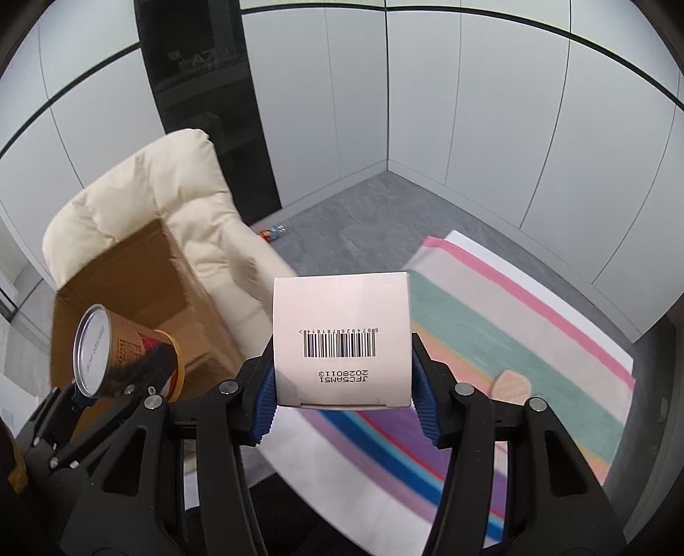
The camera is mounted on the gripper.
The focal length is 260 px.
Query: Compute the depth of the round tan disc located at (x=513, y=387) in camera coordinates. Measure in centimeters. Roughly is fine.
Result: 29 centimeters
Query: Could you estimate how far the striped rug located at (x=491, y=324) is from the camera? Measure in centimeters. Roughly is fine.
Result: 38 centimeters
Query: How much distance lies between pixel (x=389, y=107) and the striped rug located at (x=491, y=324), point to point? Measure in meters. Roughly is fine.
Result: 1.34 meters
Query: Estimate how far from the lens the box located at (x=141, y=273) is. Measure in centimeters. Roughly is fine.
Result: 38 centimeters
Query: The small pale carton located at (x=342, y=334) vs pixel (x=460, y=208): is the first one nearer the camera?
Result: yes
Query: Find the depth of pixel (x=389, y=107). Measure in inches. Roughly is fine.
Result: 50 inches
